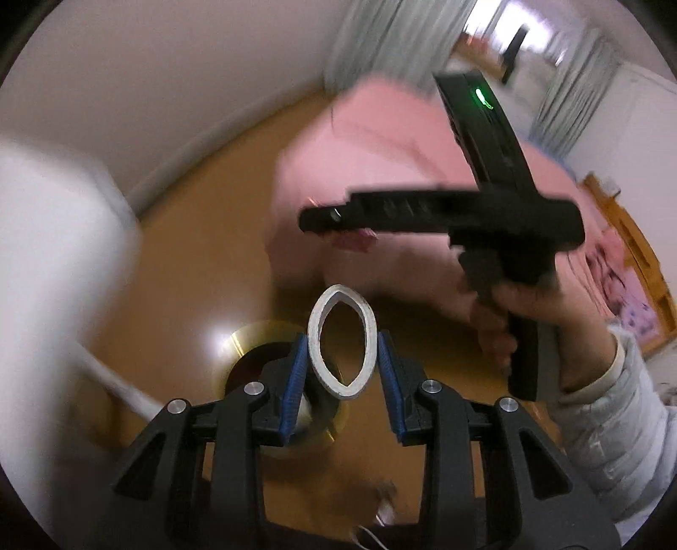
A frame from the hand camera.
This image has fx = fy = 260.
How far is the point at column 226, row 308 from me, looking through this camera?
~66.6 centimetres
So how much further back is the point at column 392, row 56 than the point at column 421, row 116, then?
~67.6 centimetres
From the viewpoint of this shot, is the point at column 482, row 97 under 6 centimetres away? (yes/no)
no
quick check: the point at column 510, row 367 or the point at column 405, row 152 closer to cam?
the point at column 510, row 367
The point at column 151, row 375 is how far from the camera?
~48.2 centimetres
